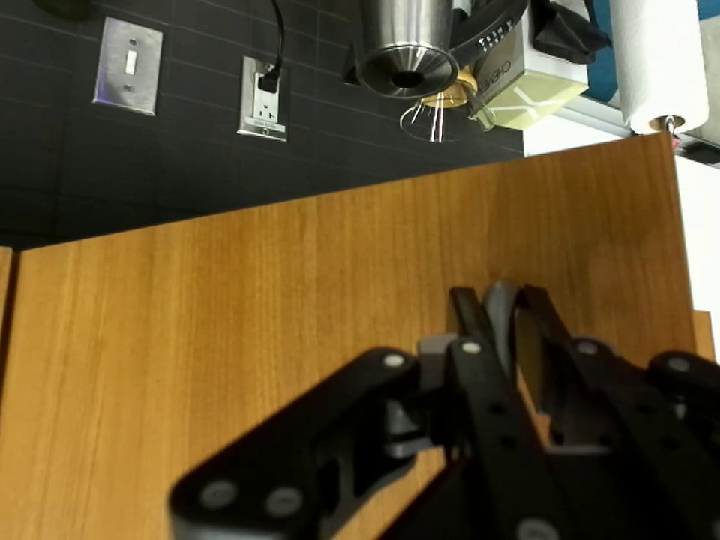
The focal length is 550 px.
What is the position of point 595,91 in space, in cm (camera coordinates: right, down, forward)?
(59.2, -44.8, 134.1)

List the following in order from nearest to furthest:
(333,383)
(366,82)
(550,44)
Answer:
(333,383) < (366,82) < (550,44)

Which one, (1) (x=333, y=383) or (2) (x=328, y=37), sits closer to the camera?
(1) (x=333, y=383)

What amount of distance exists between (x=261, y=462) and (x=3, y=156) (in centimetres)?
67.2

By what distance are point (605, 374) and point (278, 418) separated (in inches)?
2.65

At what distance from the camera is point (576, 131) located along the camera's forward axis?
137.7cm

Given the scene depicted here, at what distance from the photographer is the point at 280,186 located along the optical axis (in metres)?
0.773

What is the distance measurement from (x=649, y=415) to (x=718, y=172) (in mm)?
1952

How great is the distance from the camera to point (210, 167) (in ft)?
2.399

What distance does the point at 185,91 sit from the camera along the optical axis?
28.76 inches

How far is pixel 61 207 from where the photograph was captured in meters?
0.646

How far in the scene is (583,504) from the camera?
0.270 feet

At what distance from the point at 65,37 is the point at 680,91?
0.720 meters

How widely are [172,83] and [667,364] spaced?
0.728 metres

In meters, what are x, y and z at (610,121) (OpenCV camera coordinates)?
(0.654, -0.390, 1.396)

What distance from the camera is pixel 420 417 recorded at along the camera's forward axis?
0.398 feet

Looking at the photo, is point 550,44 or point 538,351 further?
point 550,44

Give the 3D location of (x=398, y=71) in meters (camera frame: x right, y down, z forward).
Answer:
(0.046, -0.234, 0.647)

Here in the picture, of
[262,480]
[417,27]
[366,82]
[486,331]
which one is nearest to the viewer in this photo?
[262,480]

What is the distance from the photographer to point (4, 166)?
63.0 centimetres

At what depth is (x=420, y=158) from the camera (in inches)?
35.17

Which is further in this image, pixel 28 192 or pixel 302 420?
pixel 28 192

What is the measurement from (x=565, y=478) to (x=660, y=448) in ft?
0.052
